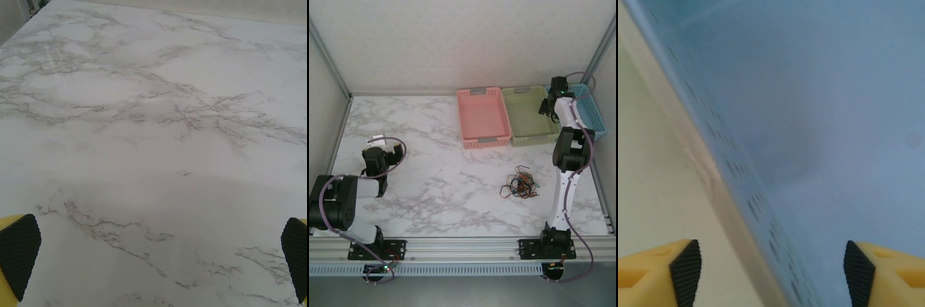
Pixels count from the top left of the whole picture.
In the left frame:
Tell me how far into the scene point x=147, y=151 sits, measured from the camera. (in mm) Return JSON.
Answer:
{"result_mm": 207}
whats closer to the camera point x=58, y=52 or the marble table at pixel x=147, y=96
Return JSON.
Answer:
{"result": "marble table at pixel x=147, y=96"}
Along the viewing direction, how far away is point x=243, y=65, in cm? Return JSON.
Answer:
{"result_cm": 28.1}
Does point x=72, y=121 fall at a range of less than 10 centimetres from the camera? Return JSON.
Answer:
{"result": false}
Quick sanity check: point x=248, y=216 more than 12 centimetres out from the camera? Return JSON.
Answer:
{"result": true}
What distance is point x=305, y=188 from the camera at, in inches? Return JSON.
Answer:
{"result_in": 7.3}
